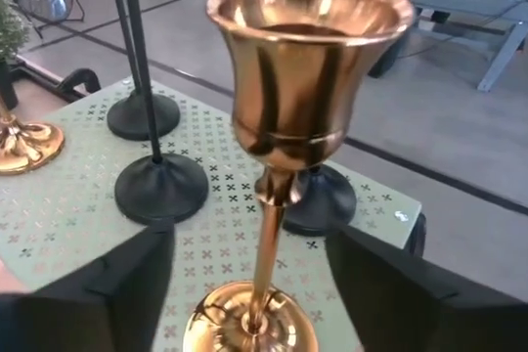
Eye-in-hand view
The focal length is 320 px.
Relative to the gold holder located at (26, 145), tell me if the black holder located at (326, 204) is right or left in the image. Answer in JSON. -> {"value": "right"}
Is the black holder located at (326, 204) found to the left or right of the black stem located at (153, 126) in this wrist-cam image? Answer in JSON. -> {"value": "right"}
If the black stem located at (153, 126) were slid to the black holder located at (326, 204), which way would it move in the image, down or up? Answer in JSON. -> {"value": "down"}
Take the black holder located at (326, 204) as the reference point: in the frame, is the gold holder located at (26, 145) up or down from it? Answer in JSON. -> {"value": "up"}
